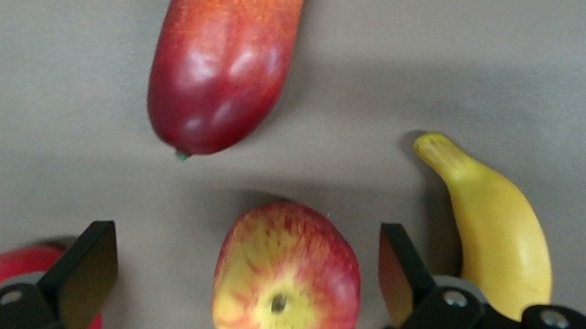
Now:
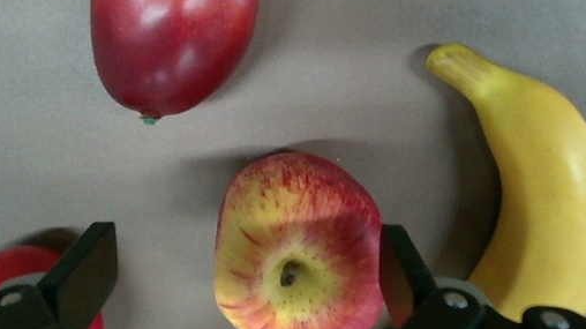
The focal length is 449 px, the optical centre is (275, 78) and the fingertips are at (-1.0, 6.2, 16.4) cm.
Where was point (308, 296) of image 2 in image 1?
[291, 325]
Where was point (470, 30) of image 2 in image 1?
[452, 122]
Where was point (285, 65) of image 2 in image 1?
[297, 127]
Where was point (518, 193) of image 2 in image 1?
[475, 266]
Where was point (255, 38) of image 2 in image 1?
[277, 103]
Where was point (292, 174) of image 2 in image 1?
[293, 221]
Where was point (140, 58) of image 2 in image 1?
[187, 107]
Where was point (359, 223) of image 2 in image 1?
[342, 269]
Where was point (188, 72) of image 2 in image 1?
[223, 123]
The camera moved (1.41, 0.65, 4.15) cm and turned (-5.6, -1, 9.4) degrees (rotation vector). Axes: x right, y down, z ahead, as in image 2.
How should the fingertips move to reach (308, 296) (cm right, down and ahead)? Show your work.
Match in image 1: (291, 325)
Lens distortion: small
Corrected for the turn = (291, 325) rotated by (5.6, 1, -9.4) degrees = (333, 265)
Disparity in y = 265 − 296 = -31 px
Pixels from centre = 265 − 78 = 187 px
Depth = (focal length × move down − pixels from centre × move ahead) ÷ disparity = (449 × 0.65 − 187 × 4.15) ÷ (-31) = (291.85 − 776.05) ÷ (-31) = -484.2 ÷ (-31) = 15.6 cm
Right of the camera = (x − centre x) × depth ÷ focal length = (308 − 275) × 15.6 ÷ 449 = 1.1 cm
Down from the camera = (y − centre y) × depth ÷ focal length = (296 − 78) × 15.6 ÷ 449 = 7.6 cm
From the fingertips = (right, down, depth) − fingertips = (1.1, 7.6, 15.6) − (-1.0, 6.2, 16.4) = (2.1, 1.4, -0.8) cm
If I closed now, would that point be between the fingertips? maybe
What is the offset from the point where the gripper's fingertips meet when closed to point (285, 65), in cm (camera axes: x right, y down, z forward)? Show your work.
Match in image 1: (297, 127)
Lens distortion: small
Corrected for the turn = (297, 127) rotated by (5.6, 1, -9.4) degrees = (309, 78)
Disparity in x = 309 − 285 = 24 px
Pixels from centre = 309 − 275 = 34 px
Depth = (focal length × move right − pixels from centre × move ahead) ÷ disparity = (449 × 1.41 − 34 × 4.15) ÷ 24 = (633.09 − 141.1) ÷ 24 = 491.99 ÷ 24 = 20.5 cm
Right of the camera = (x − centre x) × depth ÷ focal length = (285 − 275) × 20.5 ÷ 449 = 0.5 cm
Down from the camera = (y − centre y) × depth ÷ focal length = (65 − 78) × 20.5 ÷ 449 = -0.6 cm
From the fingertips = (right, down, depth) − fingertips = (0.5, -0.6, 20.5) − (-1.0, 6.2, 16.4) = (1.5, -6.8, 4.1) cm
If I closed now, would that point be between the fingertips? no
